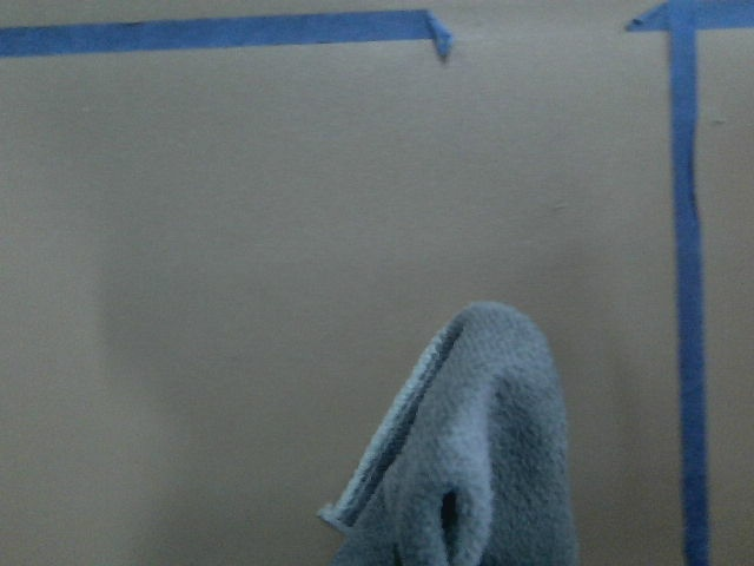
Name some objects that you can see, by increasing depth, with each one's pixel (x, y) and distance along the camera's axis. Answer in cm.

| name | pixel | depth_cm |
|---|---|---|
| blue tape strip | [389, 25] | 18.5 |
| blue tape strip | [692, 473] | 19.8 |

